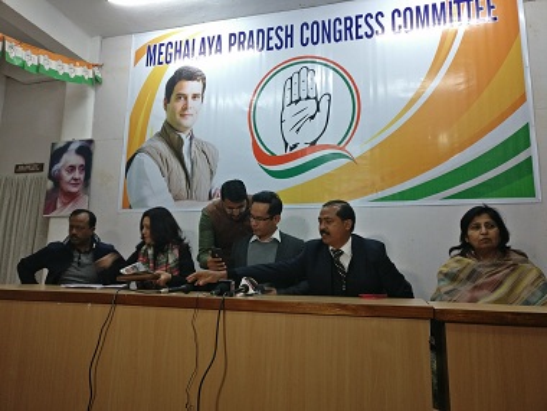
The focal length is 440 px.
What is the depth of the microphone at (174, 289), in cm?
217.0
